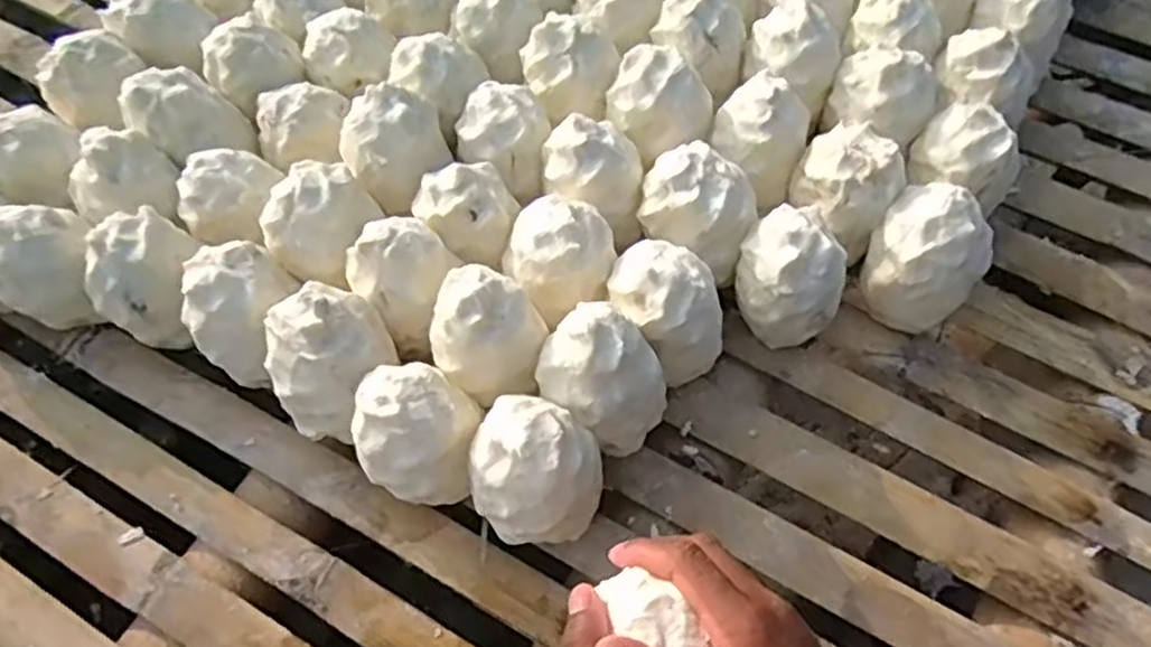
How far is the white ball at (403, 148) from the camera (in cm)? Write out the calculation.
Edges: (352, 99), (420, 181)
Actual size ≈ 8.4 cm
Apparent size = √((420 - 352)² + (181 - 99)²) = 107 px
Focal length ≈ 780 px
Depth = focal length · actual size / apparent size = 780 · 8.4 / 107 = 61.2 cm
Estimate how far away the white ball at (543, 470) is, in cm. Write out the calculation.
Edges: (536, 397), (536, 544)
Actual size ≈ 9.9 cm
Apparent size = 544 - 397 = 147 px
Depth = focal length · actual size / apparent size = 780 · 9.9 / 147 = 52.5 cm
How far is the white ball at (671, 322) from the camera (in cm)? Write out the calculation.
Edges: (629, 247), (711, 368)
Actual size ≈ 11.0 cm
Apparent size = √((711 - 629)² + (368 - 247)²) = 146 px
Depth = focal length · actual size / apparent size = 780 · 11.0 / 146 = 58.8 cm
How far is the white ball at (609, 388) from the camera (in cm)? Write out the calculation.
Edges: (556, 327), (661, 421)
Actual size ≈ 10.0 cm
Apparent size = √((661 - 556)² + (421 - 327)²) = 141 px
Depth = focal length · actual size / apparent size = 780 · 10.0 / 141 = 55.3 cm
